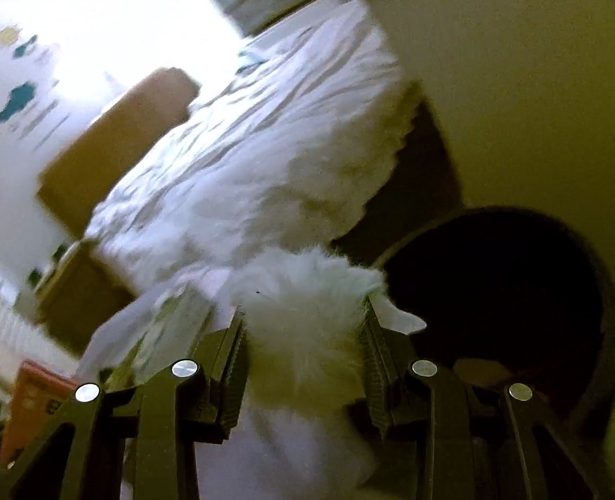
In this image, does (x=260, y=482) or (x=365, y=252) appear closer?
(x=260, y=482)

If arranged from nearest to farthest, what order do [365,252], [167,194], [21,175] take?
1. [365,252]
2. [167,194]
3. [21,175]

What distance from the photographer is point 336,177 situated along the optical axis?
70.0 centimetres

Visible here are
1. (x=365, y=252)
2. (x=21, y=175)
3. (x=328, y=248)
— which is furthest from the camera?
(x=21, y=175)

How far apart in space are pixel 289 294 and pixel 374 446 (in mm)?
178

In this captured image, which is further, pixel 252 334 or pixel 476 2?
pixel 476 2

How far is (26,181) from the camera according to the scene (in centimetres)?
170.4

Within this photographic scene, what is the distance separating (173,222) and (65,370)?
1.01m

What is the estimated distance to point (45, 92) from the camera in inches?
66.88

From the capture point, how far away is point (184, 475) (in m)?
0.05

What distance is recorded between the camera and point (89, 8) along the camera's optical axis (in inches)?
67.49

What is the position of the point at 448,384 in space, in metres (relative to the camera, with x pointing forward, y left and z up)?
(0.072, -0.036, -0.034)

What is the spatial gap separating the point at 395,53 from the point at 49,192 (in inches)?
94.36

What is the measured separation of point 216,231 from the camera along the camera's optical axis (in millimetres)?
677

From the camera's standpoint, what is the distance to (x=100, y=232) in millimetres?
1667

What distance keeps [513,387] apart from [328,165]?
673mm

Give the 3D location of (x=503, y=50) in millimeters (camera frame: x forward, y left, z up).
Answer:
(319, -266, 259)

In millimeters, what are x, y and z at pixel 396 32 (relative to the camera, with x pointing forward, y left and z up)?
(382, -131, 308)

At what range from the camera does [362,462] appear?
0.20 metres

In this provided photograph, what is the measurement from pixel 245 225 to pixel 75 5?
9.333ft

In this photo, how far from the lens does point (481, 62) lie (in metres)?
0.35

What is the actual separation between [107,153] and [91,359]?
2137 millimetres

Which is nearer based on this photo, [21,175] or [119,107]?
[21,175]
